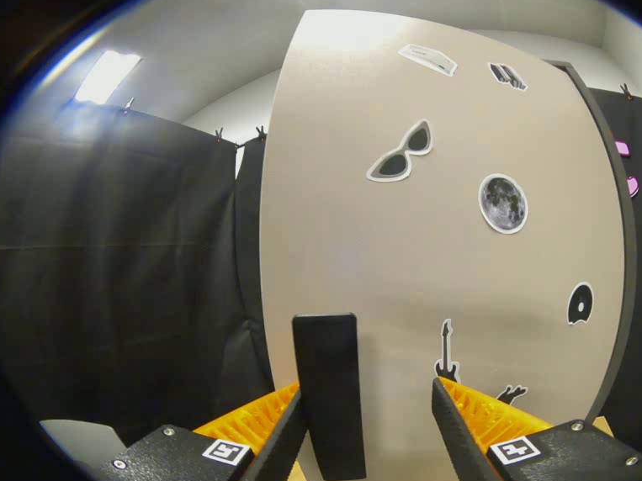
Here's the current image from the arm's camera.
Q: Give me the difference in range between pixel (255,170) and pixel (192,204), the first being farther. [centimetres]
A: 18.8 centimeters
Q: So how far away from us is pixel (255,232) in this picture? [centimetres]
A: 113.7 centimeters
Q: For pixel (199,241) and pixel (156,198), whose distance to the camera is larger?
A: pixel (199,241)
Q: How far away from the viewer does pixel (194,375) sit? [centimetres]
A: 83.3 centimeters
Q: What's the camera depth reading for pixel (163,249)? [centimetres]
A: 89.5 centimeters
Q: How long would a straight line from pixel (194,375) to pixel (192,204) be? [centimetres]
A: 74.5 centimeters
